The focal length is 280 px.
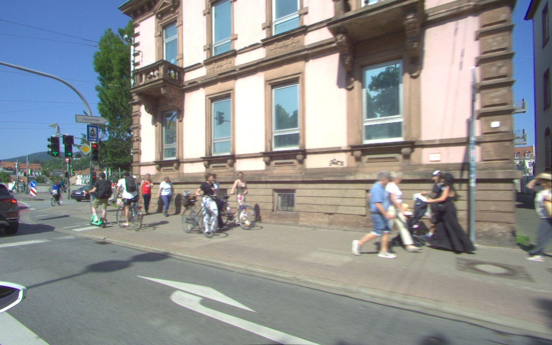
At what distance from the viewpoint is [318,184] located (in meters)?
9.02

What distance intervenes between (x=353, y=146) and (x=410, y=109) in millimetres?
1756

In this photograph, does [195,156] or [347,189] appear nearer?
[347,189]

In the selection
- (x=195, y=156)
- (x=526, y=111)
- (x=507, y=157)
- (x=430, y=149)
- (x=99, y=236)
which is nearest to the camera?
(x=507, y=157)

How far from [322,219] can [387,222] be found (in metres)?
3.55

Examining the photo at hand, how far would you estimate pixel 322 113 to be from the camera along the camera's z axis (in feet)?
29.8

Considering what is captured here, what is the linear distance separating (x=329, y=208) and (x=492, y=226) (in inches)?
160

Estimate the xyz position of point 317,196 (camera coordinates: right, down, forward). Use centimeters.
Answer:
(131, 58, 906)

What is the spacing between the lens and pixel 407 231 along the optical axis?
231 inches

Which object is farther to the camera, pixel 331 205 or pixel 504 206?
pixel 331 205

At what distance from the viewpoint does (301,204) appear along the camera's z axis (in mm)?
9390

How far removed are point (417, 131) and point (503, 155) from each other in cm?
194

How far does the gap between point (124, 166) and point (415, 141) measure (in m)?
18.3

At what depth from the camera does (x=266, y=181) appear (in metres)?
10.1

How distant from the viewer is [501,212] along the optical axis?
258 inches

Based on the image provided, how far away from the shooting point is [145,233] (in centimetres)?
822

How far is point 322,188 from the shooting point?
353 inches

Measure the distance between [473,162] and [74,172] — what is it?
34.3 meters

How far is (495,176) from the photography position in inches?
257

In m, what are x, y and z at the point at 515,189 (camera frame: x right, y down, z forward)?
(5.46, 0.26, 6.43)

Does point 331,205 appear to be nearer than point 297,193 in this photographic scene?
Yes

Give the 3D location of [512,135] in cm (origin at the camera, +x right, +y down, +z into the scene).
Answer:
(540, -93, 645)

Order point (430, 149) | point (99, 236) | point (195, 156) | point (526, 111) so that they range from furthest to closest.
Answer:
point (526, 111) → point (195, 156) → point (99, 236) → point (430, 149)
